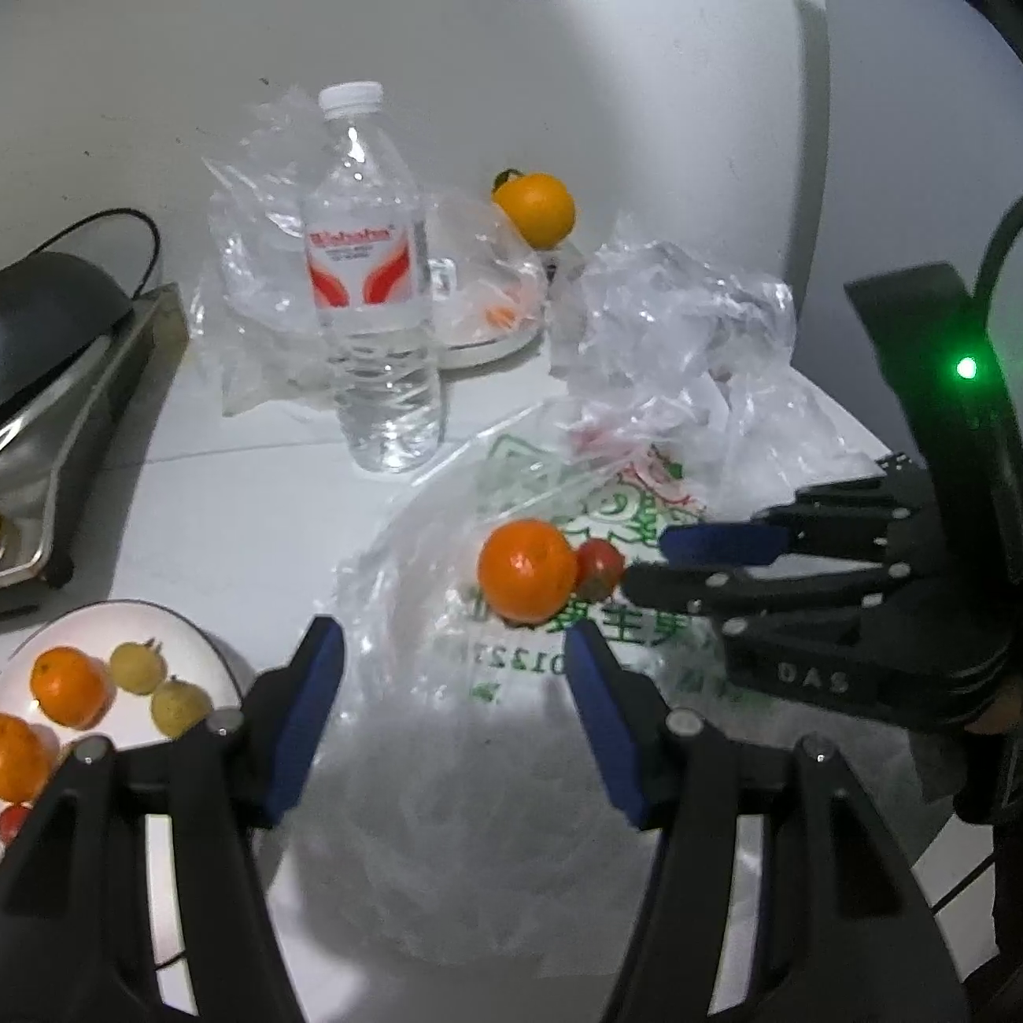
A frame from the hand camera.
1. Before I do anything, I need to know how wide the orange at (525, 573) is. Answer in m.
around 0.043m
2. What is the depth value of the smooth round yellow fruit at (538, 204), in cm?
around 42.7cm
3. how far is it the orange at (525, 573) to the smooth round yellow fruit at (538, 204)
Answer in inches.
around 16.6in
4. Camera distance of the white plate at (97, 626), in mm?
around 189mm
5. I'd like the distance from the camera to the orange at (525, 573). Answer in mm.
around 194mm
